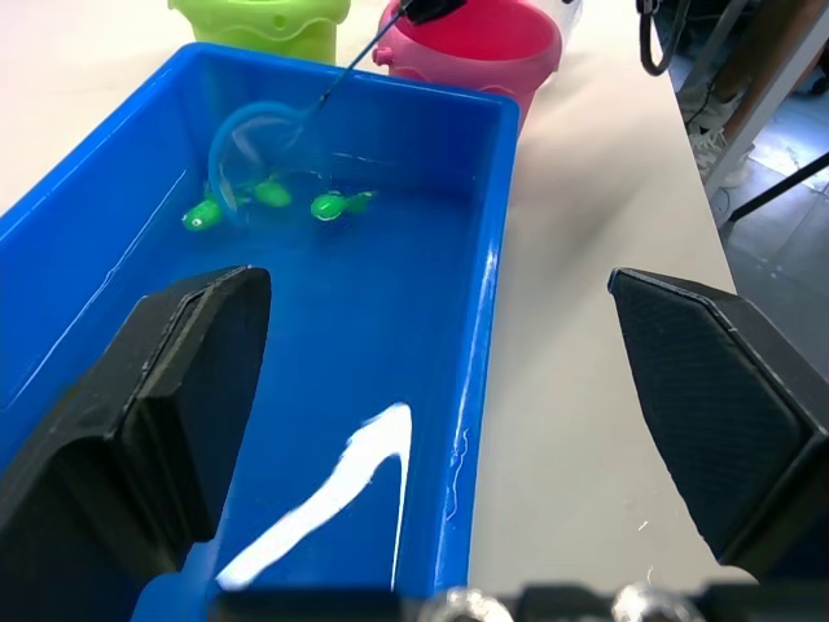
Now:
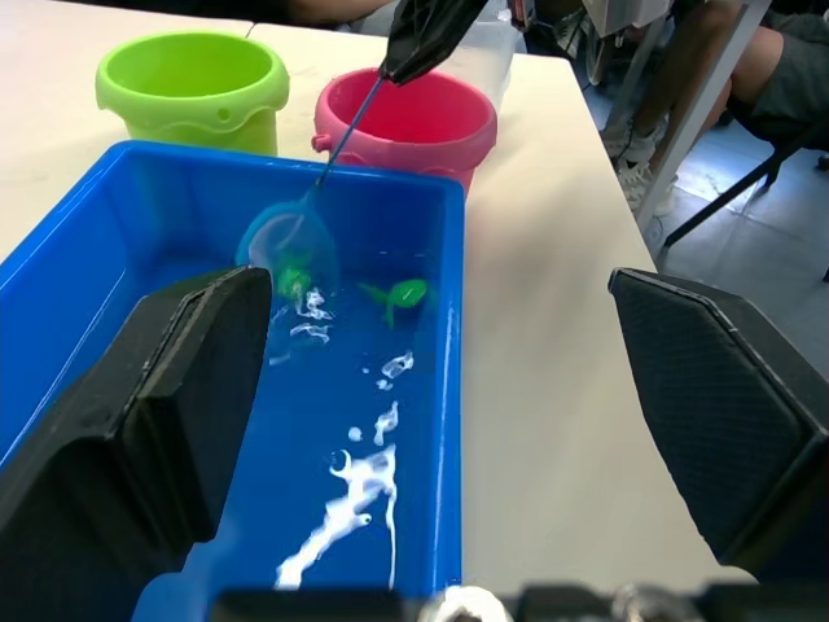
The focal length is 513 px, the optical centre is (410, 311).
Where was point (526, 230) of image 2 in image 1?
[582, 168]
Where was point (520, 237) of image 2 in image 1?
[575, 174]
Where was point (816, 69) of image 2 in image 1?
out of view
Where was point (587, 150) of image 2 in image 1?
[657, 94]
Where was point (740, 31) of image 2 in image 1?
out of view
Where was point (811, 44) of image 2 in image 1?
out of view
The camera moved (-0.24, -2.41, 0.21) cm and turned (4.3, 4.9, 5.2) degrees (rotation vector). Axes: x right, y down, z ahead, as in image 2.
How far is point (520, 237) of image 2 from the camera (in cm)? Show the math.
Match in image 1: (575, 174)
Lens distortion: small
With the camera's turn undone = (575, 174) rotated by (-4.3, -4.9, -5.2) degrees = (515, 205)
Parallax in y = 205 − 237 = -32 px
Pixels from centre = 205 − 311 = -106 px
Depth = (focal length × move down − pixels from centre × move ahead) ÷ parallax = (513 × (-2.41) − (-106) × 0.21) ÷ (-32) = (-1236.33 − (-22.26)) ÷ (-32) = -1214.07 ÷ (-32) = 37.9 cm
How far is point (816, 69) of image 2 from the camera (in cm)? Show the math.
Match in image 1: out of view, so can't triangulate
Depth ≈ 101.4 cm
